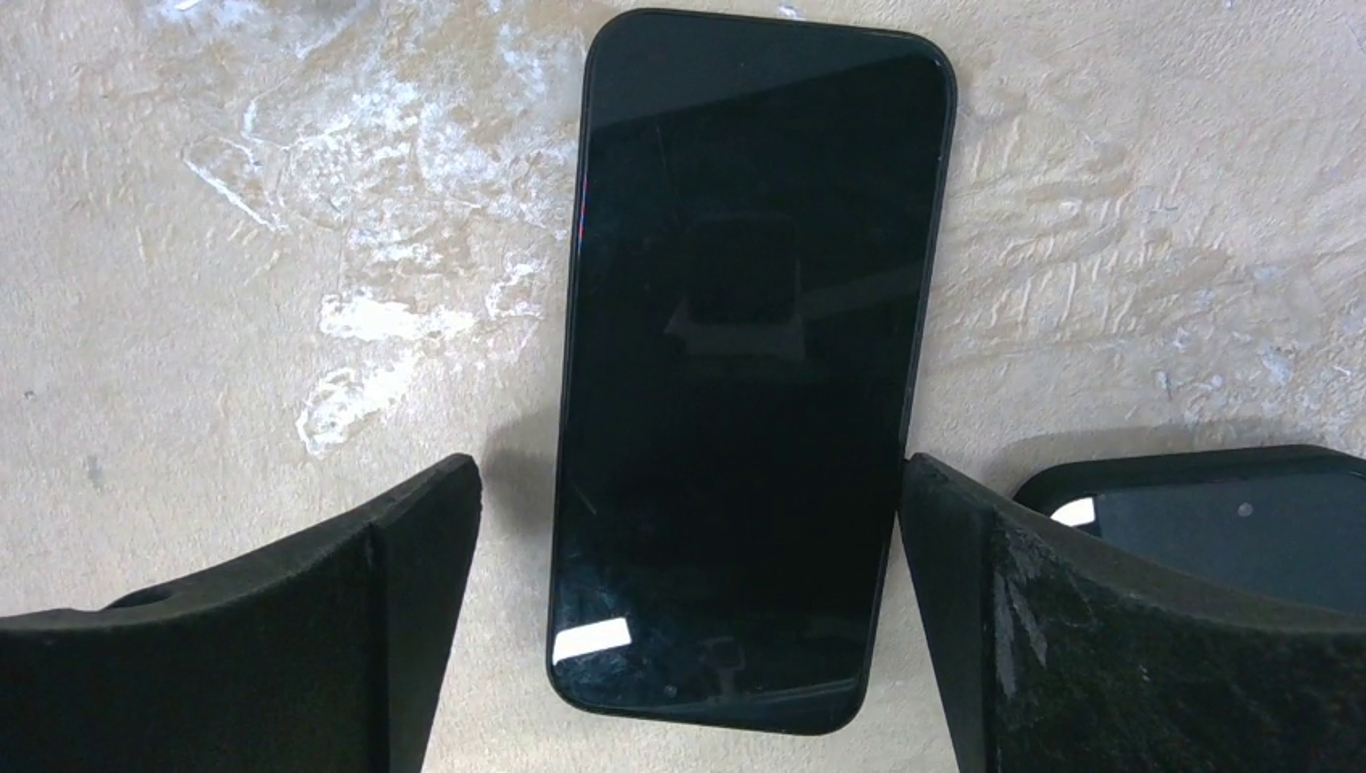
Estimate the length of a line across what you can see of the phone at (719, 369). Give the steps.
True size ≈ 7.1 cm
Edge pixels: (565, 355), (910, 388)
Size in the image = √((910 − 565)² + (388 − 355)²) = 347 px
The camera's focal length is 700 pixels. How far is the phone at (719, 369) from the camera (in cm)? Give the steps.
Distance = focal length × true size ÷ size in the image = 700 × 7.1 ÷ 347 = 14.3 cm
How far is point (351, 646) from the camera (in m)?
0.093
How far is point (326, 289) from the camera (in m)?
0.150
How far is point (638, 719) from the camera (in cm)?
16.8
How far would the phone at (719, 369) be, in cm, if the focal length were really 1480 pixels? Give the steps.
Distance = focal length × true size ÷ size in the image = 1480 × 7.1 ÷ 347 = 30.3 cm
